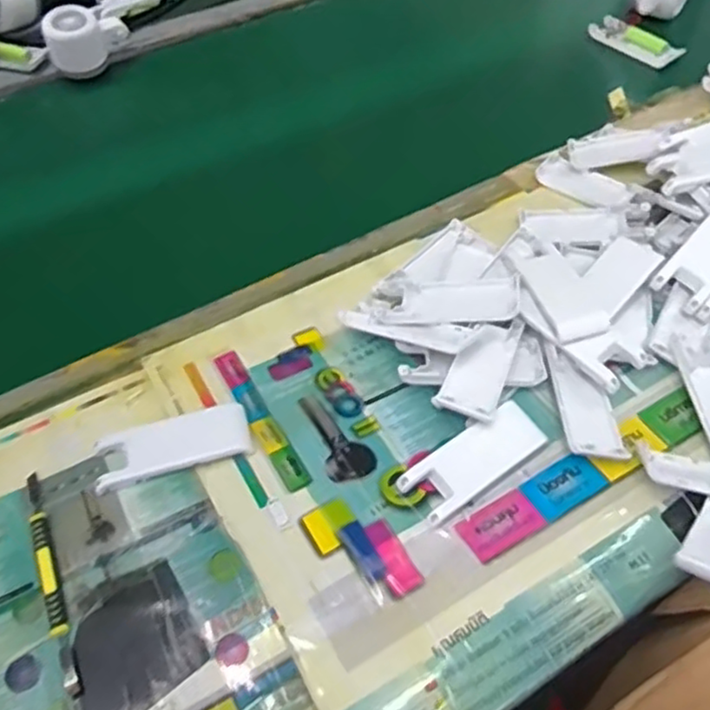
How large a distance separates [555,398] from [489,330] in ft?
0.226

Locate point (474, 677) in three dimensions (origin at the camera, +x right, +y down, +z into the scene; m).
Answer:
(0.066, 0.178, 0.381)

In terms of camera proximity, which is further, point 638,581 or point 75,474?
point 75,474

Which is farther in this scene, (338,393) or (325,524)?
(338,393)

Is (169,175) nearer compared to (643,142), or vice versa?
(643,142)

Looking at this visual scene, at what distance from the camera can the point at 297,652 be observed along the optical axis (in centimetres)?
39.1

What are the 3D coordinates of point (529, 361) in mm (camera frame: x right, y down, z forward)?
(126, 5, 497)

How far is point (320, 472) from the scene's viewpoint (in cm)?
46.0

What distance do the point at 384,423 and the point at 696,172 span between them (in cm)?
33.3

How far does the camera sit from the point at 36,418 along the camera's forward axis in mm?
482

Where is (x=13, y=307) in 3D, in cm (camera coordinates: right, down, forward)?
(-33.3, -4.6, 67.1)

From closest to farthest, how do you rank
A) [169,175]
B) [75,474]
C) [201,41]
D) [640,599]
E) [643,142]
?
[640,599]
[75,474]
[643,142]
[169,175]
[201,41]

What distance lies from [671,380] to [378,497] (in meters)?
0.232

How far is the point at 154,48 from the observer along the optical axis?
0.813 m

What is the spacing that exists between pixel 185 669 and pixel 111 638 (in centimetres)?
4.8

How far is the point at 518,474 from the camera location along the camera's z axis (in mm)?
460

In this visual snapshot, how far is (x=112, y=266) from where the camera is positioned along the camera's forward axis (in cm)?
70.3

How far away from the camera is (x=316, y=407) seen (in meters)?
0.494

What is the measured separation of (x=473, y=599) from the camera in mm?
404

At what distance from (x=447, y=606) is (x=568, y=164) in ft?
1.392

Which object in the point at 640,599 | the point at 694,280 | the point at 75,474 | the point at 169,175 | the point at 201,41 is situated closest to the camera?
the point at 640,599

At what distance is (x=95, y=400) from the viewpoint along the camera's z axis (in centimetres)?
49.0
